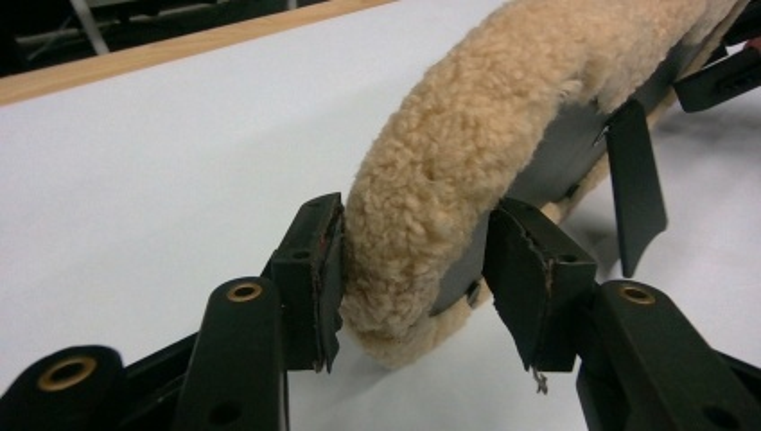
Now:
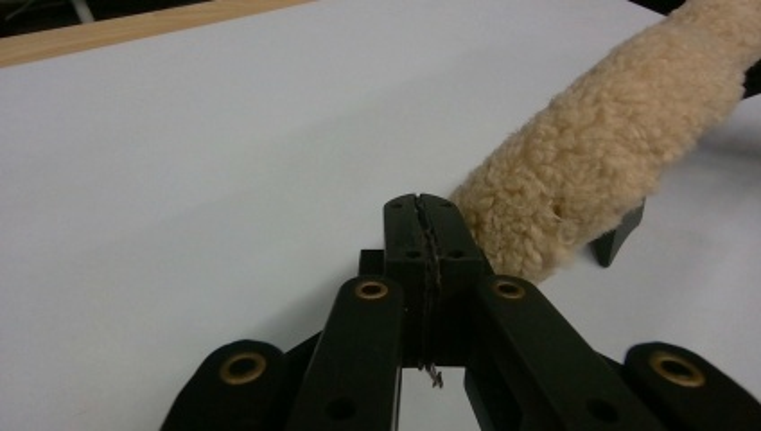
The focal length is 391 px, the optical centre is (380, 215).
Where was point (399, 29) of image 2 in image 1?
[393, 46]
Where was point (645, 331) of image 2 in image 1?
hidden
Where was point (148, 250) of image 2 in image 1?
[128, 286]
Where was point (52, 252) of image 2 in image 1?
[31, 292]
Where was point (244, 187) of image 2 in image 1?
[230, 216]
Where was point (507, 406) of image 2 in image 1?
on the gripper
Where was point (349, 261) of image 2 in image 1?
hidden
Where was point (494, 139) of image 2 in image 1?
hidden
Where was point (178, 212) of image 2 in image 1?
[161, 245]
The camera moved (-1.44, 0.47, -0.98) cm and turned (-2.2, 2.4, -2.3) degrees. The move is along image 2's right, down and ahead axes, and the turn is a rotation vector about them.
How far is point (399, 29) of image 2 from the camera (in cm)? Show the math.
Match in image 1: (393, 46)
Lens distortion: small
Without the rotation = (393, 46) rotated by (2.2, -2.4, 2.3) degrees = (384, 28)
Parallax in x = 384 - 399 = -15 px
Pixels from centre = 384 - 380 = 4 px
Depth = (focal length × move right - pixels from centre × move ahead) / parallax = (391 × (-1.44) - 4 × (-0.98)) / (-15) = (-563.04 - (-3.92)) / (-15) = -559.12 / (-15) = 37.3 cm
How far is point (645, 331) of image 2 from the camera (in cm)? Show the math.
Match in image 1: hidden, so can't triangulate
Depth by eye ≈ 18.5 cm
